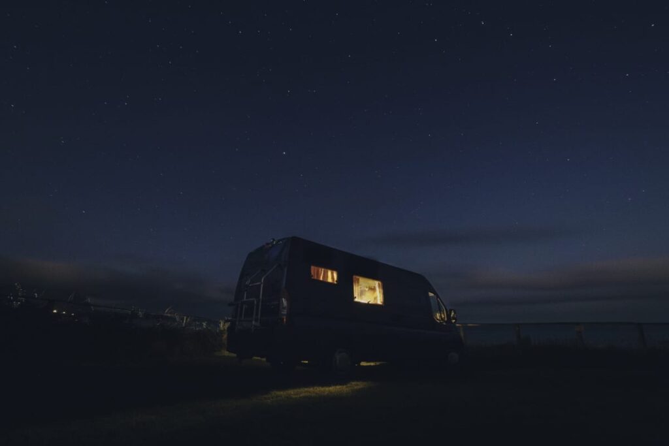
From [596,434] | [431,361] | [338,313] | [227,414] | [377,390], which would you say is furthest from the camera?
[431,361]

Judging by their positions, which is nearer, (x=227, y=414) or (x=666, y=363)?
(x=227, y=414)

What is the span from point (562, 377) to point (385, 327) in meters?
4.13

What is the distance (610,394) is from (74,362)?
12028mm

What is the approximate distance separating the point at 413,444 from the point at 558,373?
782cm

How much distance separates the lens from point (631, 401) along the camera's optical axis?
591cm

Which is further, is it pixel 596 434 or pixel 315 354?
pixel 315 354

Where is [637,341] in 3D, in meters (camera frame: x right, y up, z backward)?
(10.70, -4.17, -13.76)

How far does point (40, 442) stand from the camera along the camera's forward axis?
353 cm

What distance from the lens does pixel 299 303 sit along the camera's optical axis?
782 centimetres

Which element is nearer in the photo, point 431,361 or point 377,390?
point 377,390

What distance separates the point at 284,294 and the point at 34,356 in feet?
24.2

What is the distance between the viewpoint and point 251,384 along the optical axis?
24.5ft

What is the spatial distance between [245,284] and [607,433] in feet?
23.5

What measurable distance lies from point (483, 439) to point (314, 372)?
6.82 metres

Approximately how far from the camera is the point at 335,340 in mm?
8281

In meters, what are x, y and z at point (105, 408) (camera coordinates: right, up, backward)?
(-3.02, -2.44, -5.14)

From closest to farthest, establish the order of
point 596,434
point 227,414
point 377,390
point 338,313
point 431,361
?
point 596,434, point 227,414, point 377,390, point 338,313, point 431,361

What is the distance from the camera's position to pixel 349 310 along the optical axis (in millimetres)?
8781

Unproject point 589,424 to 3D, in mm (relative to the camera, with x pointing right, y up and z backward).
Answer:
(2914, -2306, -4457)

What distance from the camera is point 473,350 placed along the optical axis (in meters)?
15.9

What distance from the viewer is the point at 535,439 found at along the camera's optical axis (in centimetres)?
383

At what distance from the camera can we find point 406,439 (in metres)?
3.78
